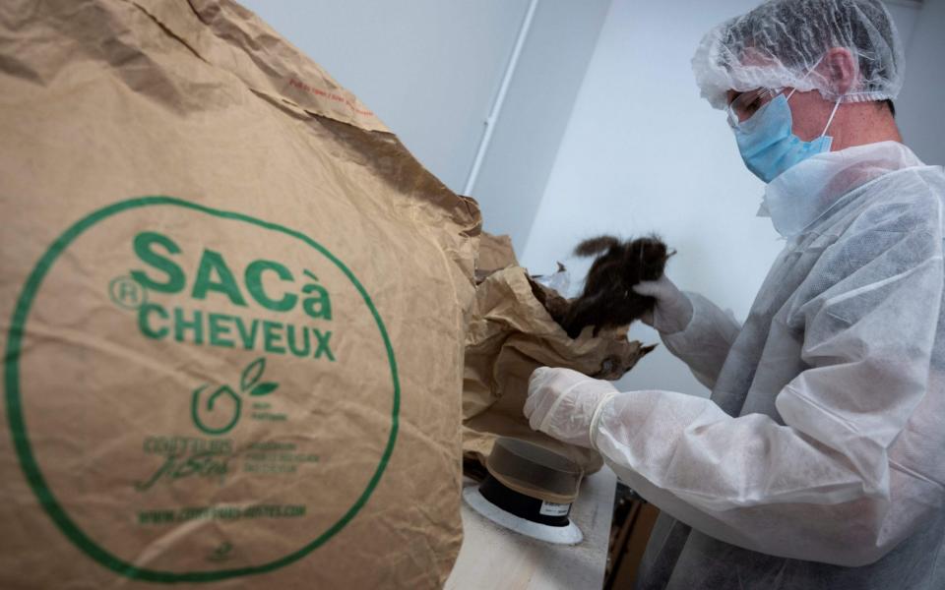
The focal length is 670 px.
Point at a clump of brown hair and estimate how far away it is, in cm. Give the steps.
Location: (615, 282)
Endpoints: (571, 336), (653, 236)
Size in pixels = √((653 − 571)² + (336 − 236)²) = 129 px
Physical size ≈ 20.4 cm
Distance from the camera = focal length × physical size ÷ size in pixels = 670 × 20.4 ÷ 129 = 106.0 cm
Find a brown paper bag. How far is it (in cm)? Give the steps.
Location: (518, 355)
Endpoints: (482, 461), (547, 292)
Size in pixels = √((547 − 482)² + (461 − 292)²) = 181 px
Physical size ≈ 26.2 cm
Distance from the camera = focal length × physical size ÷ size in pixels = 670 × 26.2 ÷ 181 = 97.0 cm
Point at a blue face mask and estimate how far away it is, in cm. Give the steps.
Location: (776, 140)
Endpoints: (738, 146), (831, 137)
Size in pixels = √((831 − 738)² + (146 − 137)²) = 93 px
Physical size ≈ 13.4 cm
Distance from the camera = focal length × physical size ÷ size in pixels = 670 × 13.4 ÷ 93 = 96.5 cm
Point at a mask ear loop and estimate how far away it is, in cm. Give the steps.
Location: (831, 113)
Endpoints: (790, 91), (833, 118)
Size in pixels = √((833 − 790)² + (118 − 91)²) = 51 px
Physical size ≈ 7.0 cm
Distance from the camera = focal length × physical size ÷ size in pixels = 670 × 7.0 ÷ 51 = 92.0 cm
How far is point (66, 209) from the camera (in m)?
0.411
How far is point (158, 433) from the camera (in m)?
0.414
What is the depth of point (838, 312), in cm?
72.2
